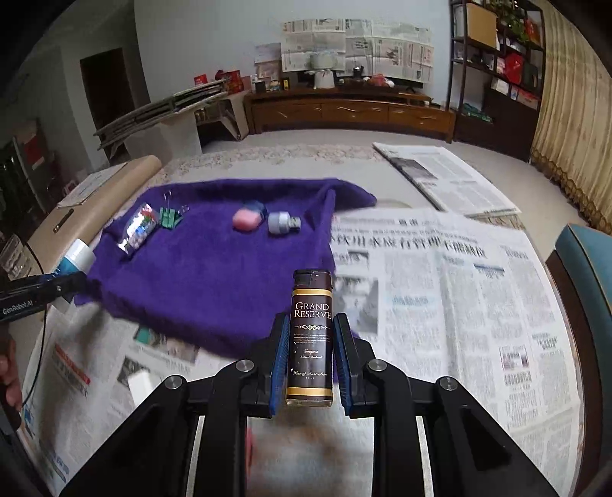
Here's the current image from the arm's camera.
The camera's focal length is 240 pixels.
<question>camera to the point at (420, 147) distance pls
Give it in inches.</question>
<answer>The depth of the point at (420, 147) is 17.9 in.</answer>
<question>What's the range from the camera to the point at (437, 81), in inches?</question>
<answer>Relative to the camera, the point at (437, 81) sits at a depth of 59.4 in.</answer>
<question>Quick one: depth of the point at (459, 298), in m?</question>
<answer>Relative to the camera, the point at (459, 298) sits at a depth of 0.194 m.</answer>
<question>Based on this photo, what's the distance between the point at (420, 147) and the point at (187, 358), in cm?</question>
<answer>Measured point to point, the point at (420, 147) and the point at (187, 358) are 57.5 cm apart.</answer>
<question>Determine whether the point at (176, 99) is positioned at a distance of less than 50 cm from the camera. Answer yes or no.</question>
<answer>No.</answer>
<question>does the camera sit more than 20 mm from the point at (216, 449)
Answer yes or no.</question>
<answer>Yes.</answer>
